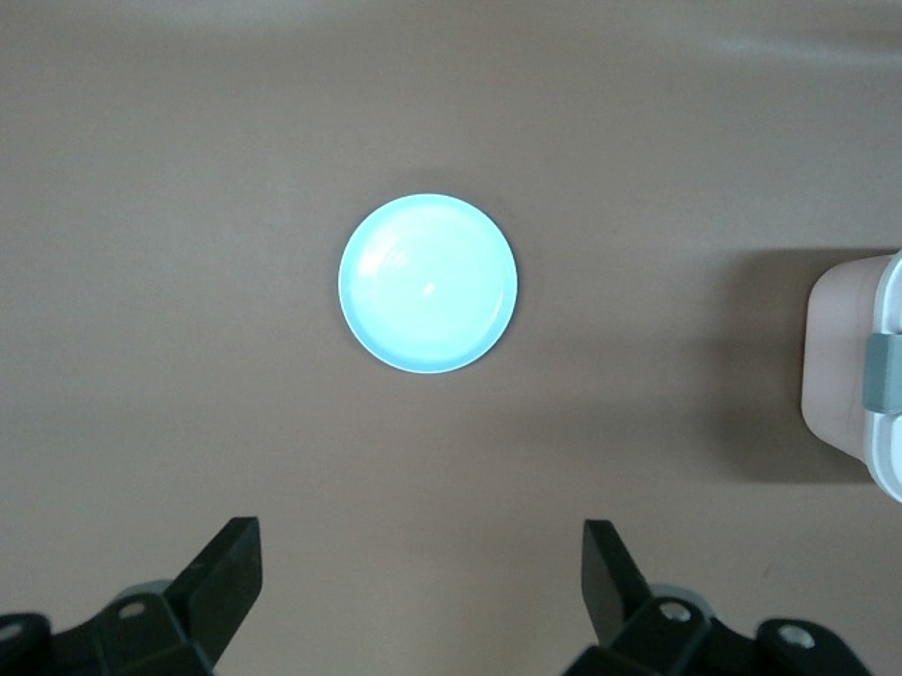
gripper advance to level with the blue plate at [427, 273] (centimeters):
42.6
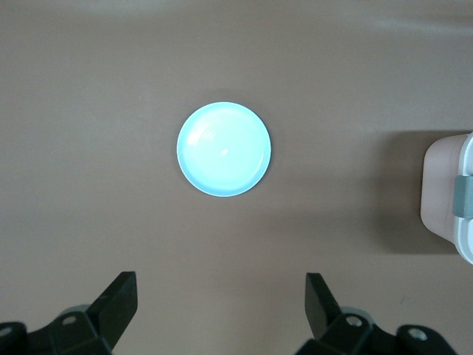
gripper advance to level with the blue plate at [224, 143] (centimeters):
42.4
